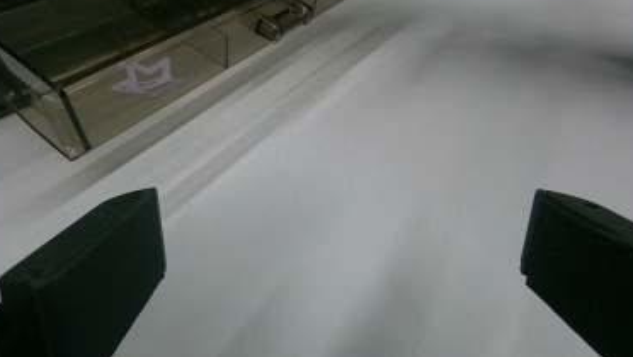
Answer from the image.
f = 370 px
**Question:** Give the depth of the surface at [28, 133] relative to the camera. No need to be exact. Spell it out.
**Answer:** One hundred seventy-seven millimetres.

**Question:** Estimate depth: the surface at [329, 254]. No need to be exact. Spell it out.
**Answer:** One hundred fifty-six millimetres.

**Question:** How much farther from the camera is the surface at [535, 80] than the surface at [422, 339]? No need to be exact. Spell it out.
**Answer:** One hundred twenty-six millimetres.

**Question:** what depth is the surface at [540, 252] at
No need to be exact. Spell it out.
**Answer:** Eighty-three millimetres.

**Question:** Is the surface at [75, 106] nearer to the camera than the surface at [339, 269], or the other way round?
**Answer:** The surface at [75, 106].

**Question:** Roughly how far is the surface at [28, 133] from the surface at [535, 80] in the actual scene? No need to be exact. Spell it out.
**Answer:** Three hundred thirteen millimetres.

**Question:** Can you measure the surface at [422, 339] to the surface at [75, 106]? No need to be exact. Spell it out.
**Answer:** One hundred forty-seven millimetres.

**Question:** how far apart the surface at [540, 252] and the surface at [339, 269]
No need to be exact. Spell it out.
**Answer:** Eighty-two millimetres.

